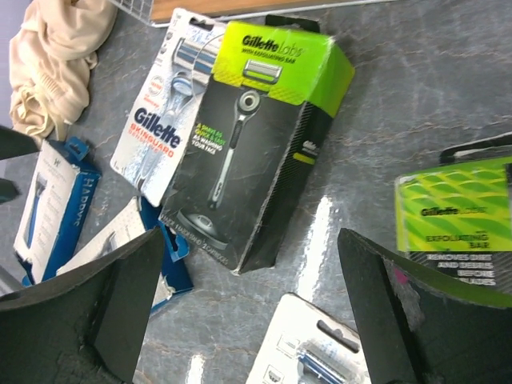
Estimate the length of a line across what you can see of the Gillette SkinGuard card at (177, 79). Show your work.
True size ≈ 19.4 cm
Edge pixels: (135, 187), (203, 16)
Apparent size = √((203 - 135)² + (187 - 16)²) = 184 px
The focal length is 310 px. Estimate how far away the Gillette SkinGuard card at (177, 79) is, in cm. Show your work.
Depth = focal length × true size / apparent size = 310 × 19.4 / 184 = 32.7 cm
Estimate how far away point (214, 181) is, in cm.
25.7
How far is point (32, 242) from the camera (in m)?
0.468
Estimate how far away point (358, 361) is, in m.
0.233
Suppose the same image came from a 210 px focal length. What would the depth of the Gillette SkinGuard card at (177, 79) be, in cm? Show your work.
Depth = focal length × true size / apparent size = 210 × 19.4 / 184 = 22.1 cm
